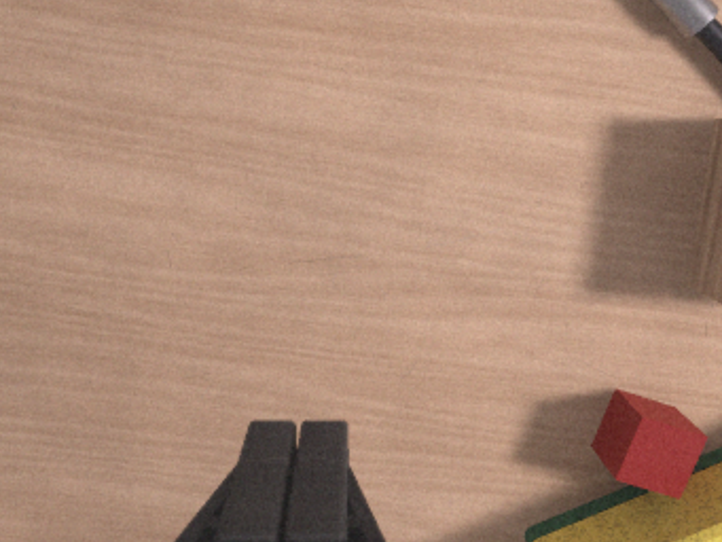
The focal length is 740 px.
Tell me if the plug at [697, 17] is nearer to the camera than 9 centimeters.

no

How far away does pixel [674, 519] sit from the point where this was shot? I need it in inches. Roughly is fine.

8 inches

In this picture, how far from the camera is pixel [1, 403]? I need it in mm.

221 millimeters

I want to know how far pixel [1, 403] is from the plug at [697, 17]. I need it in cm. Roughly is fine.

22 centimeters

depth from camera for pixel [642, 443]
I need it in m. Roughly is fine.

0.21 meters

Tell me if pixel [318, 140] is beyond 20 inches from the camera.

no

